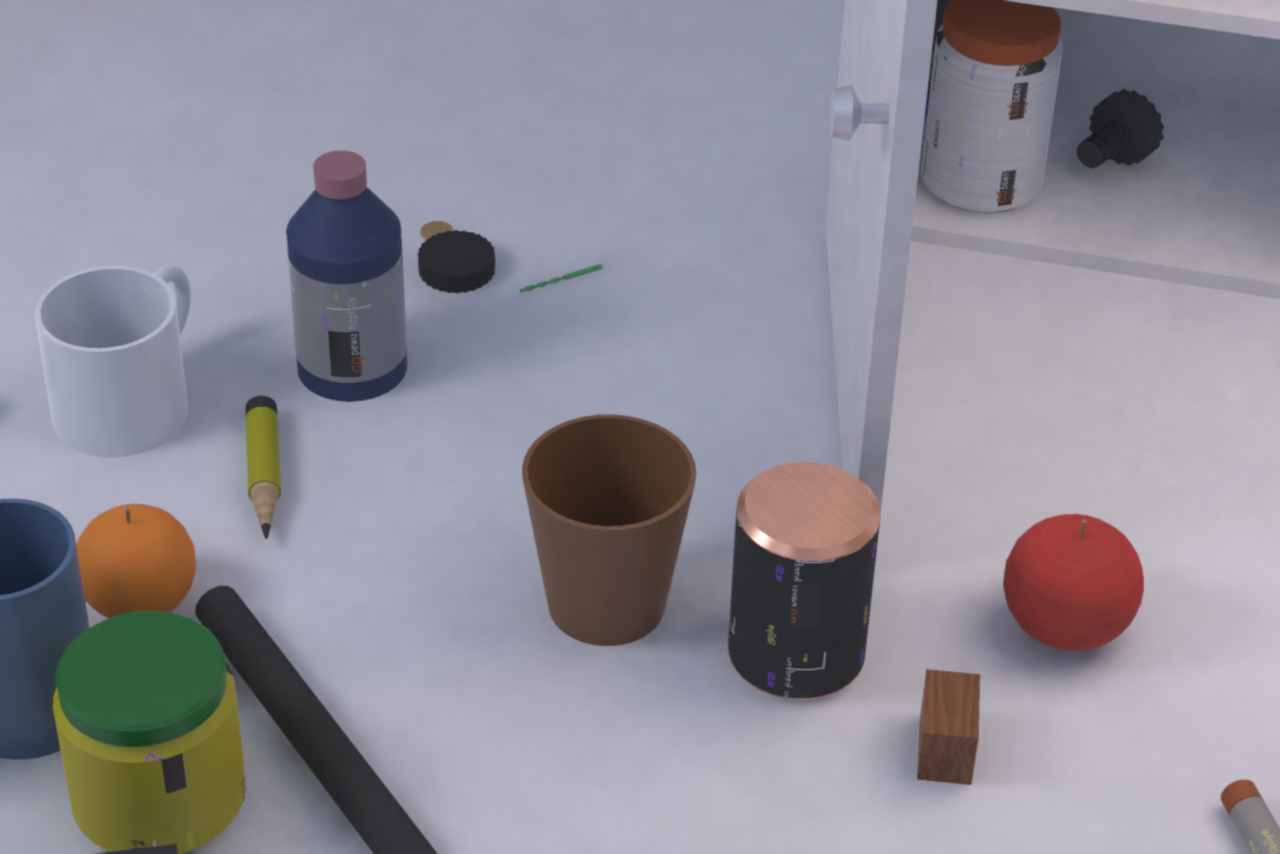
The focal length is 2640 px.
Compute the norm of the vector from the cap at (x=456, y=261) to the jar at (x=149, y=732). 0.50 metres
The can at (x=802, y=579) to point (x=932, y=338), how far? 0.34 metres
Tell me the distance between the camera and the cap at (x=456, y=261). 1.66 metres
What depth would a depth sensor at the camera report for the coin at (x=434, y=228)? 1.70 metres
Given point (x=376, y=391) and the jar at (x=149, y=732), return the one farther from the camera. point (x=376, y=391)
